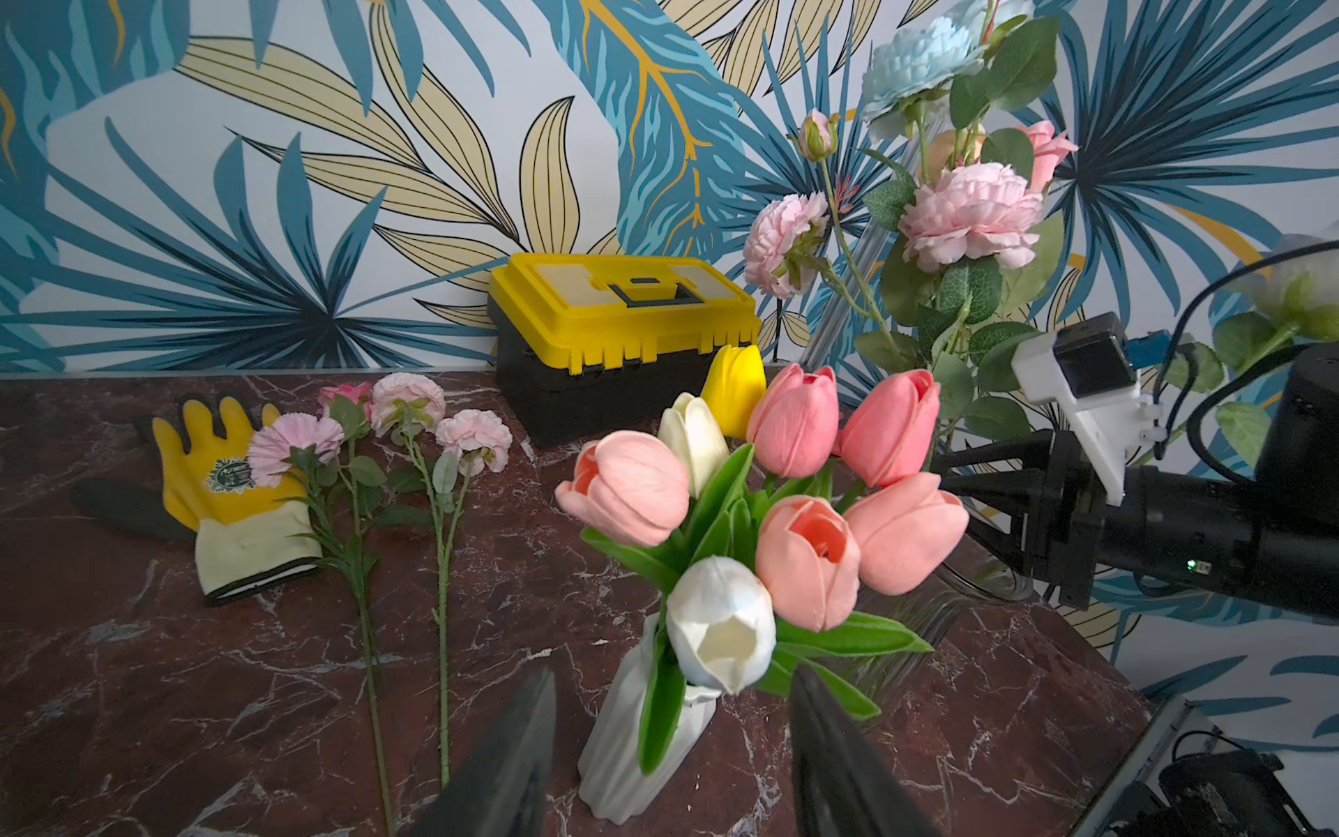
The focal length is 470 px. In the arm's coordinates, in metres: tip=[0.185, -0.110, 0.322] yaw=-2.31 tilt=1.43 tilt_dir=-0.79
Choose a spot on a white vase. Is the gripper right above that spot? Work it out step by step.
White vase: at (616, 792)
Going straight down, the gripper lands: below the image
Offset right in the image ≈ 0.056 m
Offset up in the image ≈ 0.070 m
Image right, in the arm's axes = (cos(yaw), sin(yaw)) = (cos(-2.31), sin(-2.31)) = (-0.674, -0.739)
Image up, in the arm's axes = (-sin(yaw), cos(yaw)) = (0.739, -0.674)
Move = offset right × image right + offset up × image up = 0.056 × (-0.674, -0.739) + 0.070 × (0.739, -0.674) = (0.014, -0.089) m
New position = tip + move = (0.185, -0.110) + (0.014, -0.089) = (0.199, -0.199) m
Distance to move = √(0.014² + (-0.089)²) = 0.090 m
Lined up (within 0.02 m)? 0.090 ≥ 0.02, so no
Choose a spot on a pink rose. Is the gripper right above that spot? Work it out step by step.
Pink rose: at (774, 236)
Going straight down, the gripper lands: below the image
Offset right in the image ≈ 0.076 m
Offset up in the image ≈ 0.302 m
Image right, in the arm's axes = (cos(yaw), sin(yaw)) = (cos(-2.31), sin(-2.31)) = (-0.674, -0.739)
Image up, in the arm's axes = (-sin(yaw), cos(yaw)) = (0.739, -0.674)
Move = offset right × image right + offset up × image up = 0.076 × (-0.674, -0.739) + 0.302 × (0.739, -0.674) = (0.172, -0.260) m
New position = tip + move = (0.185, -0.110) + (0.172, -0.260) = (0.357, -0.370) m
Distance to move = √(0.172² + (-0.260)²) = 0.312 m
Lined up (within 0.02 m)? 0.312 ≥ 0.02, so no
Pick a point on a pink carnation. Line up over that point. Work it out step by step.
Pink carnation: at (969, 216)
Going straight down, the gripper lands: below the image
Offset right in the image ≈ 0.158 m
Offset up in the image ≈ 0.235 m
Image right, in the arm's axes = (cos(yaw), sin(yaw)) = (cos(-2.31), sin(-2.31)) = (-0.674, -0.739)
Image up, in the arm's axes = (-sin(yaw), cos(yaw)) = (0.739, -0.674)
Move = offset right × image right + offset up × image up = 0.158 × (-0.674, -0.739) + 0.235 × (0.739, -0.674) = (0.067, -0.275) m
New position = tip + move = (0.185, -0.110) + (0.067, -0.275) = (0.252, -0.385) m
Distance to move = √(0.067² + (-0.275)²) = 0.283 m
Lined up to begin with (within 0.02 m)? 0.283 ≥ 0.02, so no
